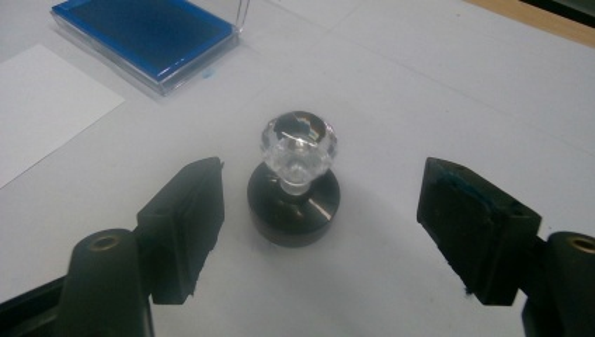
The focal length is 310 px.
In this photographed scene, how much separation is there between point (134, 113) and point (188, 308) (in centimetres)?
14.5

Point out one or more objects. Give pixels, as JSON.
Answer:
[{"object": "stamp", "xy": [295, 186]}]

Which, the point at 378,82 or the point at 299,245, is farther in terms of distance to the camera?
the point at 378,82

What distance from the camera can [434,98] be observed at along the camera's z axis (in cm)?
25.3

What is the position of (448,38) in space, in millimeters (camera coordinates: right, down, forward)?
(151, -130, 300)

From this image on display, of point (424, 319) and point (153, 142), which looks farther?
point (153, 142)

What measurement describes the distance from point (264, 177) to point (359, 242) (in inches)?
2.73

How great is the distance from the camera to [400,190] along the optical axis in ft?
0.669

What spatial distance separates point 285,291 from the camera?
0.165 metres

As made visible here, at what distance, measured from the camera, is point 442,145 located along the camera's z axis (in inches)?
8.95

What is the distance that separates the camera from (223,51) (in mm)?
262

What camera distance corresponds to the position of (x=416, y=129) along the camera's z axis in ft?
0.765

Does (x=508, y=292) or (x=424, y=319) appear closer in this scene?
(x=508, y=292)

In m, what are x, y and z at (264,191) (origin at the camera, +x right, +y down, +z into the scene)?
(-0.017, 0.012, 0.166)

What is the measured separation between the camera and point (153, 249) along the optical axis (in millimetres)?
70

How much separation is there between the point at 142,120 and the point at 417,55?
243 mm

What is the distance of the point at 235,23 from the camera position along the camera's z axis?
11.40 inches

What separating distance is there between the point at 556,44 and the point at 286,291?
360mm
